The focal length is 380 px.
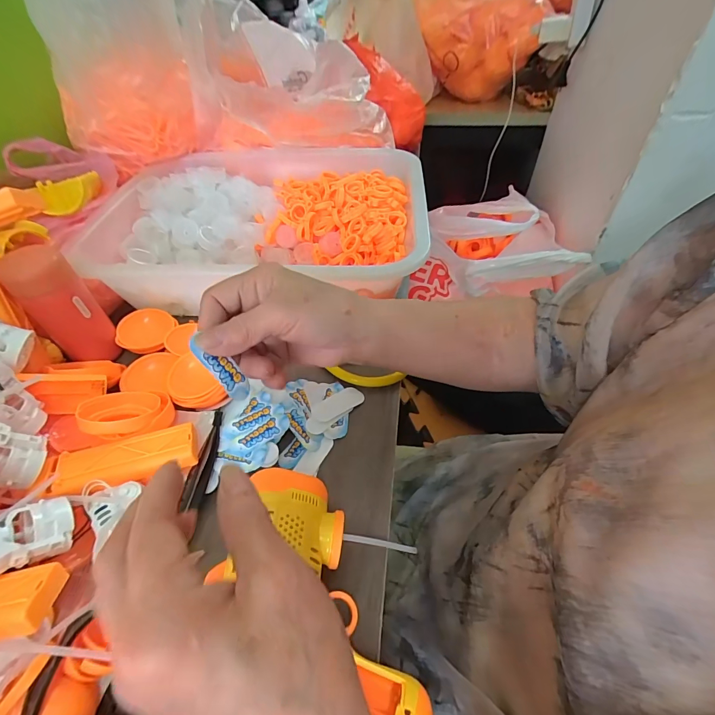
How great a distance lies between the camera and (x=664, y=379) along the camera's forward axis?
200 millimetres

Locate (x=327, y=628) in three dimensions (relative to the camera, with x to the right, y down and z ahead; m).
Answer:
(-0.010, 0.093, 0.129)

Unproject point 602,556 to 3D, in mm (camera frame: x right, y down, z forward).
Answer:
(108, 88, 166)

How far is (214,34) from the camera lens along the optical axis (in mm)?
602

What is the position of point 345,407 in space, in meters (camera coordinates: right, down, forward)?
(-0.011, 0.046, 0.346)

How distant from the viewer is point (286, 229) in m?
0.460

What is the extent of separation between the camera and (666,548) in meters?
0.146

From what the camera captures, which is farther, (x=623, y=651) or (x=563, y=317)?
(x=563, y=317)

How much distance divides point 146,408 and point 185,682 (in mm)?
264

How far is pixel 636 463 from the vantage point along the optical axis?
0.177 m

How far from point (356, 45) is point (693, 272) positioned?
0.730 meters

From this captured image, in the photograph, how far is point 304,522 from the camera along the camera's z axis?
23.5cm

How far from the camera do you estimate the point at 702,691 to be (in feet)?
0.420

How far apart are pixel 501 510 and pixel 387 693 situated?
0.483 feet

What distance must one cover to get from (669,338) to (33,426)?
1.371 feet

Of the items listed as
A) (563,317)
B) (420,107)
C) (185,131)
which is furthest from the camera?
(420,107)

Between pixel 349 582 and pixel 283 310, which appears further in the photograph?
pixel 349 582

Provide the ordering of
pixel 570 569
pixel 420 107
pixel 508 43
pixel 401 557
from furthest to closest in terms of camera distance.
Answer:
pixel 508 43
pixel 420 107
pixel 401 557
pixel 570 569

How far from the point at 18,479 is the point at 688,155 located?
0.750 meters

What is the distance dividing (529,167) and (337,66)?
0.698 metres

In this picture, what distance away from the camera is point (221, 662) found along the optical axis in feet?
0.368

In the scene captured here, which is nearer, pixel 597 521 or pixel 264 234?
pixel 597 521

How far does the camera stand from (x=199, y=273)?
34.8 cm
